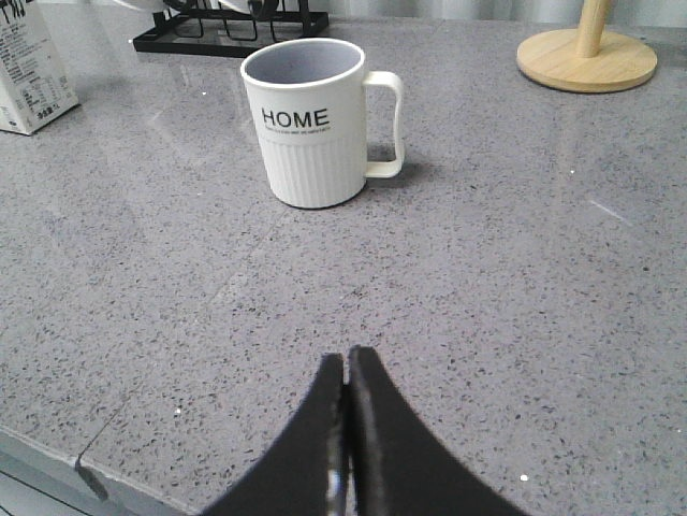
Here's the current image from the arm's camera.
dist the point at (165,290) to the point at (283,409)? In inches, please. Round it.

5

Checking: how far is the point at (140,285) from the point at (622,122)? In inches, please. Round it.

15

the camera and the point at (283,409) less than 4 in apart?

no

